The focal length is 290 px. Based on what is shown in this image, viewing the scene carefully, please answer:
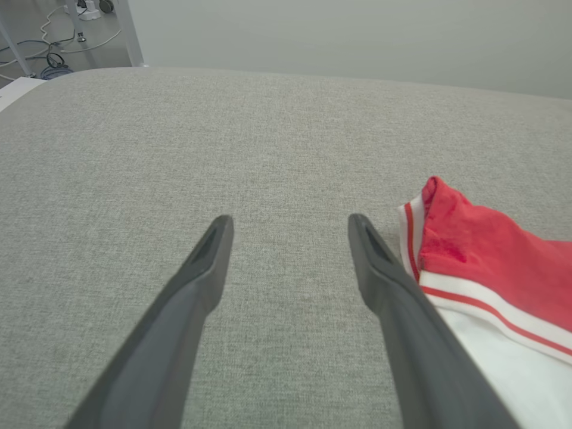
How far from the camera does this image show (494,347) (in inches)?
6.30

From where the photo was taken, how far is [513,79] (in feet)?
1.928

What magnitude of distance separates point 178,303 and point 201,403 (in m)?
0.102

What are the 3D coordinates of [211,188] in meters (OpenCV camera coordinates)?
(-0.056, -0.020, 0.217)

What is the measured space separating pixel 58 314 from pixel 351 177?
8.42 inches

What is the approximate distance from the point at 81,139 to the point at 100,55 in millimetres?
1255

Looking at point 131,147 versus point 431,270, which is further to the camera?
point 131,147

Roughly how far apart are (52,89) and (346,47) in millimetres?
492

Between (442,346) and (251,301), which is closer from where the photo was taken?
(442,346)

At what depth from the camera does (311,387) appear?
0.147m

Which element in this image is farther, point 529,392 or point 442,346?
point 529,392

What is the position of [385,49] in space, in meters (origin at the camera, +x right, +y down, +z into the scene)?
(0.193, -0.323, 0.554)

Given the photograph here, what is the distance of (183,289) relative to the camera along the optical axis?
72 millimetres

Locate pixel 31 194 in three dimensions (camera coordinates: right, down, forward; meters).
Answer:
(-0.194, -0.015, 0.209)

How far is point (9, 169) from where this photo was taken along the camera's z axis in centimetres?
22.7

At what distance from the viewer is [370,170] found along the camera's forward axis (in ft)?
0.782

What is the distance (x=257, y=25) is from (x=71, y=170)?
18.07 inches

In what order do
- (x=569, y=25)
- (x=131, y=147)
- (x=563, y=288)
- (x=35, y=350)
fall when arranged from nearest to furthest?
(x=35, y=350) → (x=563, y=288) → (x=131, y=147) → (x=569, y=25)

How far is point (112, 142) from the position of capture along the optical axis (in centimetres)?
24.9

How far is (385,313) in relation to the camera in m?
0.077

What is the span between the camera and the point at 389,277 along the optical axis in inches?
3.10

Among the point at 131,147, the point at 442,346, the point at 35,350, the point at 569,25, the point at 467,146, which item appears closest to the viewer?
the point at 442,346

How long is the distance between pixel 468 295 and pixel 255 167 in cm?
16.6
